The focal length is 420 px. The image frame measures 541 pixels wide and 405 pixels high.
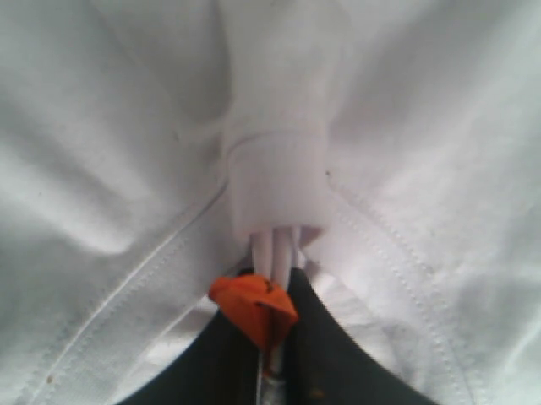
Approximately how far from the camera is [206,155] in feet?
0.376

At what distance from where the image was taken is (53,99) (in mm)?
107

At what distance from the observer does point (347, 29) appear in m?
0.109

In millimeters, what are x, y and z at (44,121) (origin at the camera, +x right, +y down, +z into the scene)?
(-58, -17, 108)

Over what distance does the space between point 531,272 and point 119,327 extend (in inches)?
4.78

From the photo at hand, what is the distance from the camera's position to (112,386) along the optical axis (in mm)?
122

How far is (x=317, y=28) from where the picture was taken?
0.347 feet

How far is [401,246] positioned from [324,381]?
0.216ft

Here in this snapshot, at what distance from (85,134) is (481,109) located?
0.353 ft

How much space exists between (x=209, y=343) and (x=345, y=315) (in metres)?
0.060

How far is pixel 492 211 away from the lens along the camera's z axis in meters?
0.123

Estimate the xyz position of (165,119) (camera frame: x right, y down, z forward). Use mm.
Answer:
(-28, -18, 112)

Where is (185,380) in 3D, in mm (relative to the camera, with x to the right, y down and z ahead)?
(-13, 31, 67)

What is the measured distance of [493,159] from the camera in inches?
4.74

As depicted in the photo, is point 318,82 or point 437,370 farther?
point 437,370

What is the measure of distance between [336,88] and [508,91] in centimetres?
4.8

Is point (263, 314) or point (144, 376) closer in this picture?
point (263, 314)

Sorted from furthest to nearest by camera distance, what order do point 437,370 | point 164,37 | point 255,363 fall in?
point 437,370 > point 164,37 > point 255,363

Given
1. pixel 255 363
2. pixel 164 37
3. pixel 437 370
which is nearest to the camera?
pixel 255 363

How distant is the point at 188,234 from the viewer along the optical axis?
0.117 m

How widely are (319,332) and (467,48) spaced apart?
0.270 ft

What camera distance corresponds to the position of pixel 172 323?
11.7 centimetres

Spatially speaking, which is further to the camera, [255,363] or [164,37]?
[164,37]
